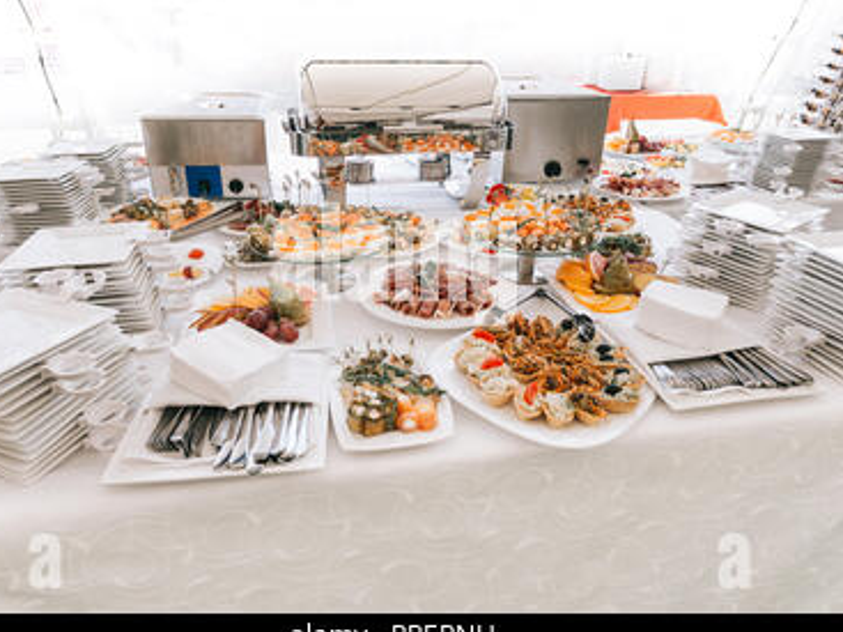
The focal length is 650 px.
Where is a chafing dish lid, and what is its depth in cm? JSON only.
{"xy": [400, 93], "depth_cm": 177.1}
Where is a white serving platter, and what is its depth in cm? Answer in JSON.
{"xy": [200, 467], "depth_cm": 102.8}
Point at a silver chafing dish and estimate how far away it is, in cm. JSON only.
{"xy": [400, 116], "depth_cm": 176.6}
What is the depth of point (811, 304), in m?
1.24
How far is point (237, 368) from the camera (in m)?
1.09
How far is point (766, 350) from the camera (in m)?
1.27
